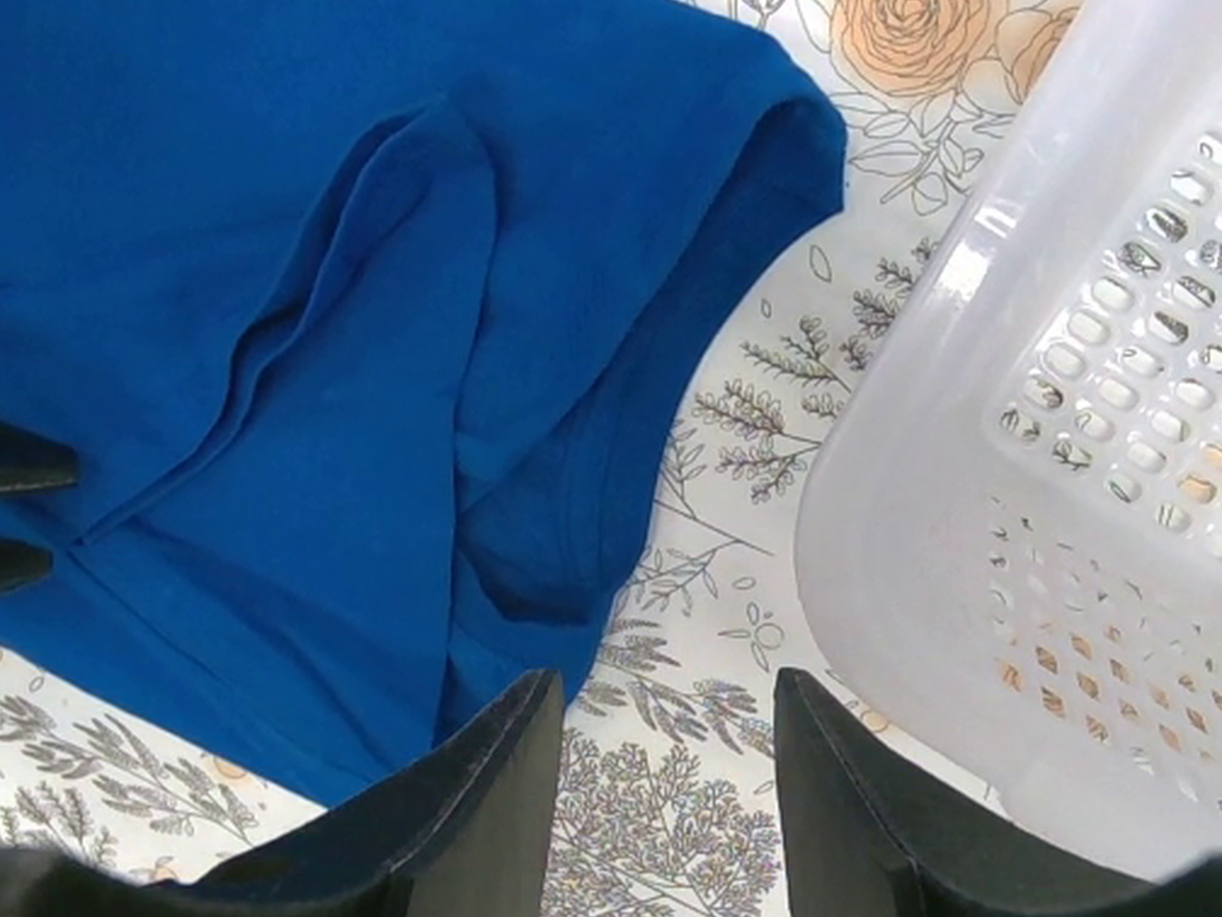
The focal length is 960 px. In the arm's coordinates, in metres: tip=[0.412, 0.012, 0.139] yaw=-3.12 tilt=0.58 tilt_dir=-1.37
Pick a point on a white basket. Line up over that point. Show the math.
White basket: pixel (1123, 532)
Going straight down, the gripper lands at: (723, 502)
Gap right in the picture ≈ 0.107 m
Gap up in the picture ≈ -0.003 m
Picture right, in the arm's axes = (cos(yaw), sin(yaw)) = (cos(-3.12), sin(-3.12)) = (-1.000, -0.022)
Picture up, in the arm's axes = (-sin(yaw), cos(yaw)) = (0.022, -1.000)
Move = gap right × picture right + gap up × picture up = 0.107 × (-1.000, -0.022) + (-0.003) × (0.022, -1.000) = (-0.107, 0.001) m
Goal = tip + move = (0.412, 0.012) + (-0.107, 0.001) = (0.305, 0.013) m
Length of the move = √((-0.107)² + 0.001²) = 0.107 m
Already lined up (within 0.02 m)? 0.107 ≥ 0.02, so no
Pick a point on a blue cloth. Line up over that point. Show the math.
Blue cloth: pixel (360, 265)
Going straight down, the gripper lands at: (723, 502)
Gap right in the picture ≈ -0.093 m
Gap up in the picture ≈ 0.064 m
Picture right, in the arm's axes = (cos(yaw), sin(yaw)) = (cos(-3.12), sin(-3.12)) = (-1.000, -0.022)
Picture up, in the arm's axes = (-sin(yaw), cos(yaw)) = (0.022, -1.000)
Move = gap right × picture right + gap up × picture up = -0.093 × (-1.000, -0.022) + 0.064 × (0.022, -1.000) = (0.094, -0.062) m
Goal = tip + move = (0.412, 0.012) + (0.094, -0.062) = (0.506, -0.050) m
Length of the move = √(0.094² + (-0.062)²) = 0.113 m
Already lined up (within 0.02 m)? 0.113 ≥ 0.02, so no
